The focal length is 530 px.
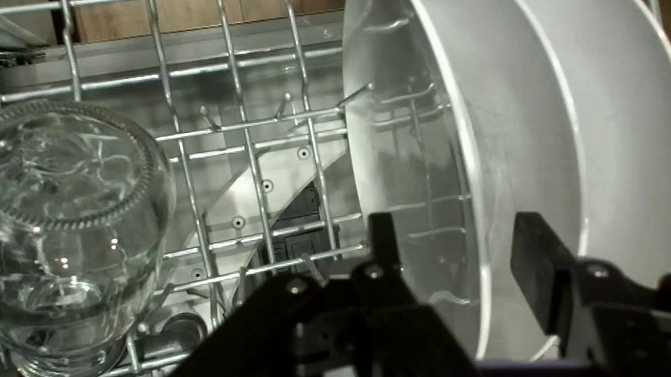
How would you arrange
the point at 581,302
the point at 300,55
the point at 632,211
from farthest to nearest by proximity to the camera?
the point at 300,55 > the point at 632,211 > the point at 581,302

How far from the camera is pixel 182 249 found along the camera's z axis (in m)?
0.340

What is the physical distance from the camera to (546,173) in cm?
20.1

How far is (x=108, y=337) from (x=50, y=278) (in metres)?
0.059

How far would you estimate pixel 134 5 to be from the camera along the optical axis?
2.904 ft

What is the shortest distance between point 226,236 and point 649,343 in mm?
300

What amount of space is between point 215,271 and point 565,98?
0.254 metres

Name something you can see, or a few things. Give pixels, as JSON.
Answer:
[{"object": "clear glass jar", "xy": [55, 239]}]

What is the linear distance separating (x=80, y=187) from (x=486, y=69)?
0.162 m

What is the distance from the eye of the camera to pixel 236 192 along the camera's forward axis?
360 millimetres

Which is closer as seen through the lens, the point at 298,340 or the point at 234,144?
the point at 298,340

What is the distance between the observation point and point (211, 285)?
1.110 ft

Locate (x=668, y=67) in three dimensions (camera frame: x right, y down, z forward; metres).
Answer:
(0.118, -0.043, 0.182)

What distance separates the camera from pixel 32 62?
69.3cm

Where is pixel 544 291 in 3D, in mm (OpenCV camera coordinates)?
(56, 28, 139)

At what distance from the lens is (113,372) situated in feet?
0.990

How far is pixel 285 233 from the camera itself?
351 mm

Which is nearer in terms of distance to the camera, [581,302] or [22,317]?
[581,302]
